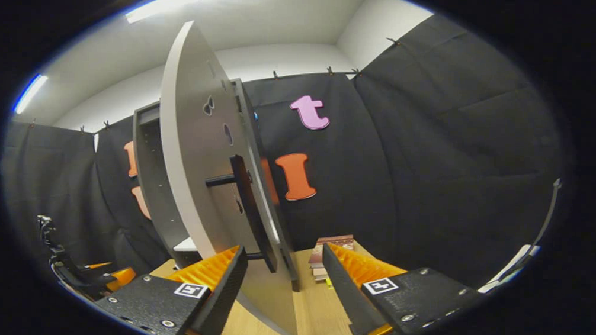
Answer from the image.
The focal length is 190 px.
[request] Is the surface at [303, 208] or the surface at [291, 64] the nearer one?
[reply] the surface at [303, 208]
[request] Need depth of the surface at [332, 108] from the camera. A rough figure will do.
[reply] 121 cm
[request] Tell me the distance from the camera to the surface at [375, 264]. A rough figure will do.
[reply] 10 cm
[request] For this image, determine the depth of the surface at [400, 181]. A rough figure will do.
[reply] 111 cm
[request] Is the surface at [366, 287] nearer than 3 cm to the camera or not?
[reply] no
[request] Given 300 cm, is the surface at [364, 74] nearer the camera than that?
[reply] yes
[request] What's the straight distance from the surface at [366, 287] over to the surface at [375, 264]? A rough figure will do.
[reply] 4 cm
